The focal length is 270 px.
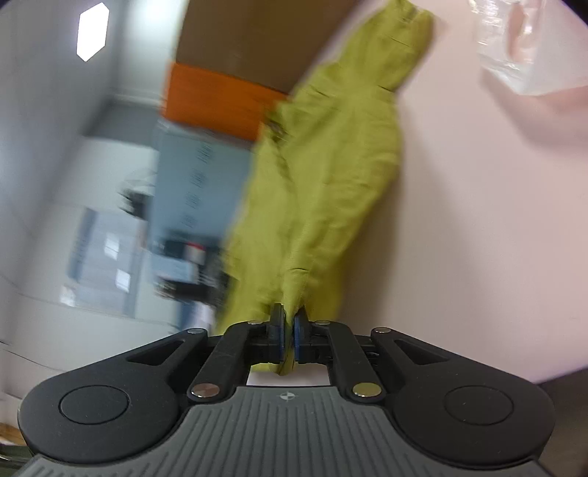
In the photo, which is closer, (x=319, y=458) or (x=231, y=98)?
(x=319, y=458)

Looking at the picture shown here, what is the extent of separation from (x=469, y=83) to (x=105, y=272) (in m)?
3.14

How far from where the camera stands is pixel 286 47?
0.42 metres

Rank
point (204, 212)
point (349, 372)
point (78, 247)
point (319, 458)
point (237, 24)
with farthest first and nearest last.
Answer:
point (78, 247), point (204, 212), point (237, 24), point (349, 372), point (319, 458)

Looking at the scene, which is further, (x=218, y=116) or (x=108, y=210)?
(x=108, y=210)

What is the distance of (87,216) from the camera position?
104.26 inches

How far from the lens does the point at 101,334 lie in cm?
219.6

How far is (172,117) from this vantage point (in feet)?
1.97

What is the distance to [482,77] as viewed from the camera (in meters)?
0.15

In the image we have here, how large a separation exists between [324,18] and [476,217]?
0.43m

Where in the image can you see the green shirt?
(323, 177)

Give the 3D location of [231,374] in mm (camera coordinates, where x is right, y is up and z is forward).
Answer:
(-14, -33, 64)

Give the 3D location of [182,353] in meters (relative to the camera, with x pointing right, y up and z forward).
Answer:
(-0.030, -0.031, 0.073)

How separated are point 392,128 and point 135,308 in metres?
2.85

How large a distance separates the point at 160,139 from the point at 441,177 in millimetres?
640

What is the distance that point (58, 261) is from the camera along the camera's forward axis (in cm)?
229.2

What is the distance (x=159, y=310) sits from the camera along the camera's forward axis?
255.0 centimetres

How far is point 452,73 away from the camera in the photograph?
17.7 cm
